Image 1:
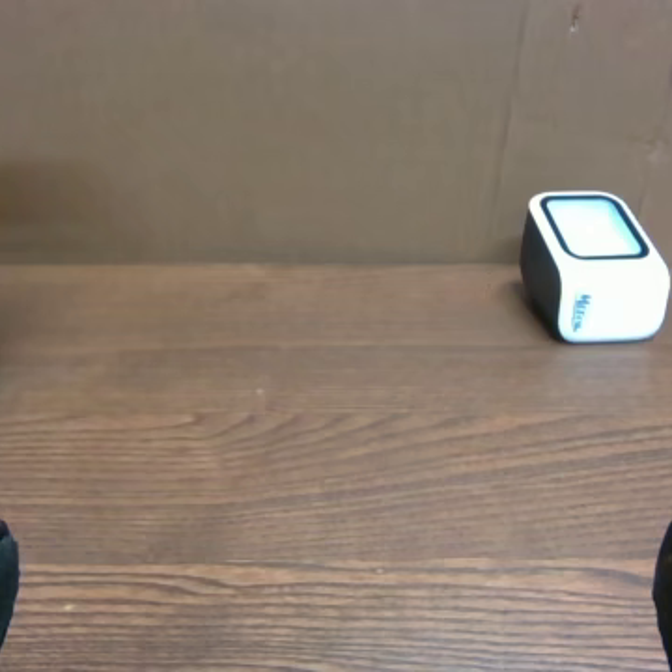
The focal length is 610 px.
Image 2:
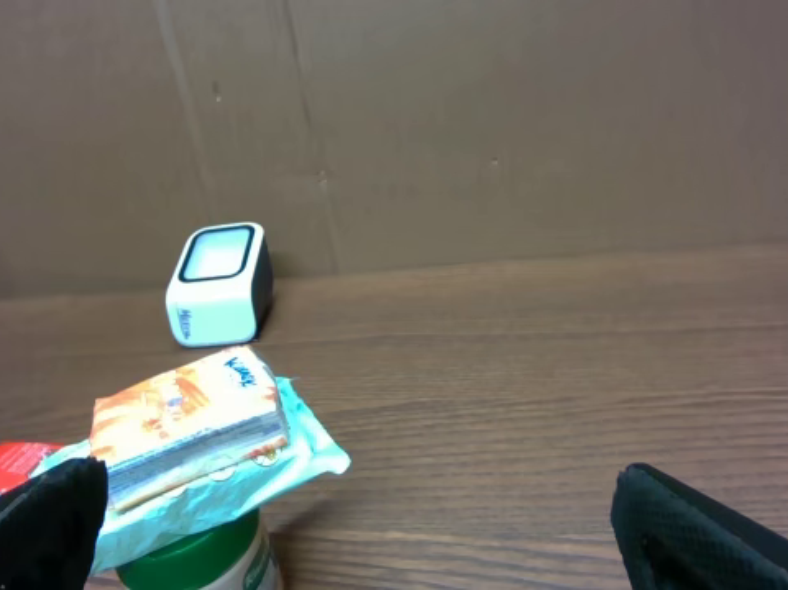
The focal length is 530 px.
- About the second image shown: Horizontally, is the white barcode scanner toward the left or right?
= left
